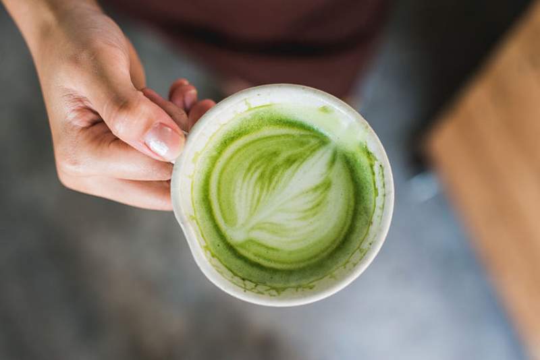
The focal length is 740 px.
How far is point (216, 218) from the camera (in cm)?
34.5
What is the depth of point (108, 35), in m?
0.35
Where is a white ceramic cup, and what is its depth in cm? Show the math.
Location: (229, 114)
Endpoints: (199, 120), (365, 267)
Size in the image = √((365 − 199)² + (267 − 120)²) = 222 px
Actual size ≈ 9.8 cm
Distance = focal length × actual size / size in the image = 740 × 9.8 / 222 = 32.7 cm
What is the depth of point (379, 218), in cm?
32.7
